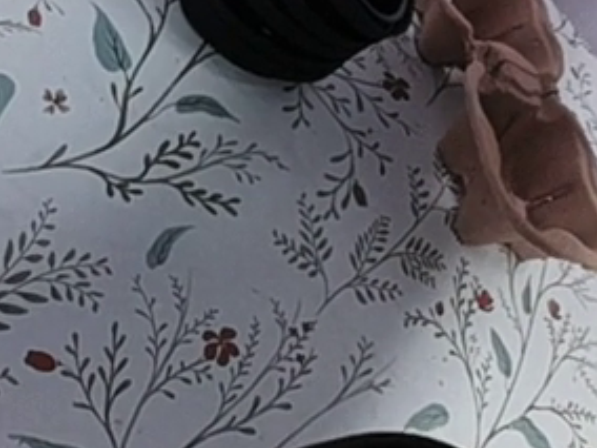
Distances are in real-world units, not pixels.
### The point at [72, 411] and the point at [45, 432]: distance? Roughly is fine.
around 11 millimetres

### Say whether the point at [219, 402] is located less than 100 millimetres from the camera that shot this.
no

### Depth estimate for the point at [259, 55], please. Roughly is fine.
around 278 millimetres

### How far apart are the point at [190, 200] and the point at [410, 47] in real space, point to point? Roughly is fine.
around 186 millimetres

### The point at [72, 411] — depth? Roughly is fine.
around 199 millimetres

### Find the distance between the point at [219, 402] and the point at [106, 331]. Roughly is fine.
around 44 millimetres

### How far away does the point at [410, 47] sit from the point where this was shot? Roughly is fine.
around 384 millimetres

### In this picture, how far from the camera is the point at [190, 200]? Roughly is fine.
around 256 millimetres

